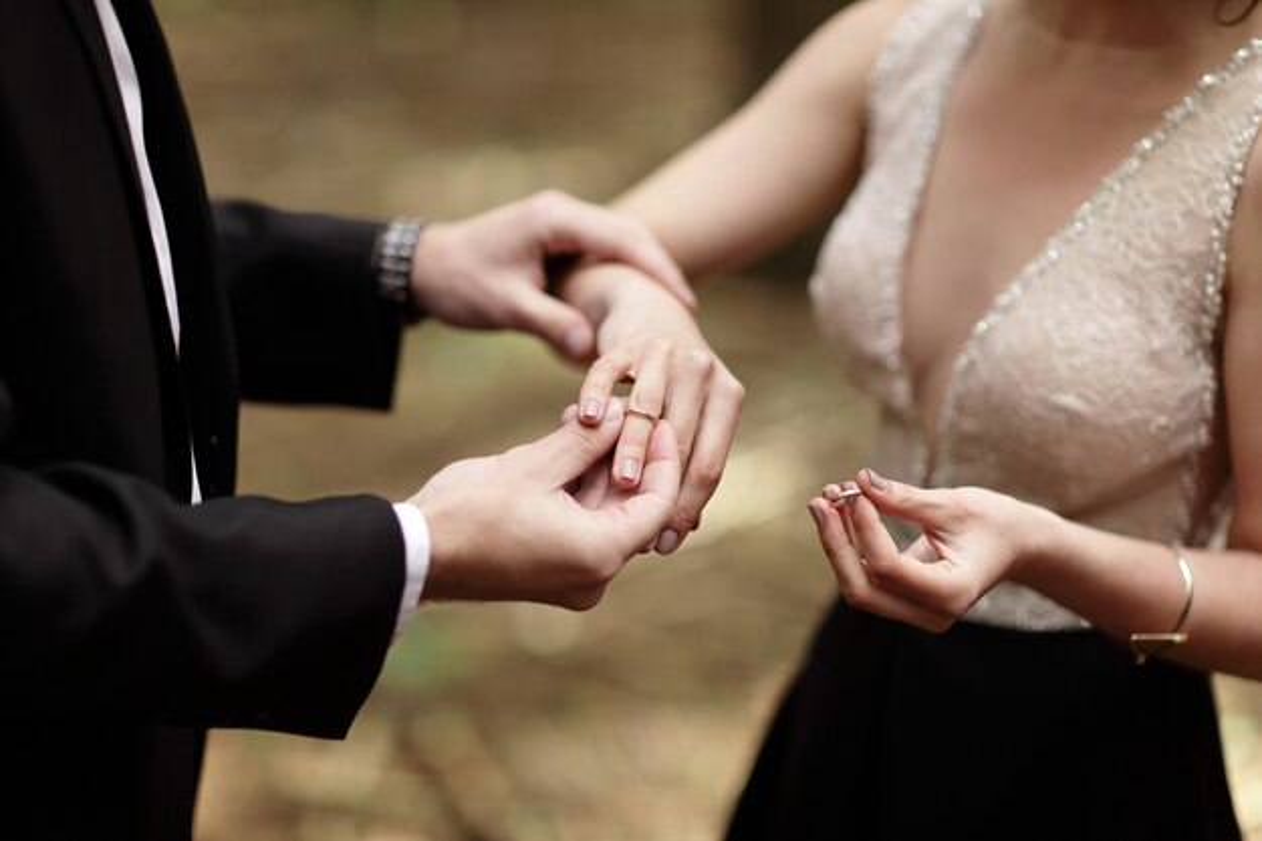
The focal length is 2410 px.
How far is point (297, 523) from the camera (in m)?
1.245
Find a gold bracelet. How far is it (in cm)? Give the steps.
Pixel: (1172, 638)
Endpoints: (1142, 664), (1190, 565)
Size in the image = sqrt((1190 - 1142)**2 + (664 - 565)**2) = 110 px
Actual size ~ 6.6 cm
Depth = focal length * actual size / size in the image = 2410 * 6.6 / 110 = 144.6 cm
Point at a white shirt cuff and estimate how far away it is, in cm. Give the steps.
Pixel: (414, 559)
Endpoints: (398, 638), (416, 507)
Size in the image = sqrt((416 - 398)**2 + (638 - 507)**2) = 132 px
Actual size ~ 6.9 cm
Depth = focal length * actual size / size in the image = 2410 * 6.9 / 132 = 126.0 cm
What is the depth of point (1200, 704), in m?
1.564
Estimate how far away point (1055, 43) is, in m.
1.543
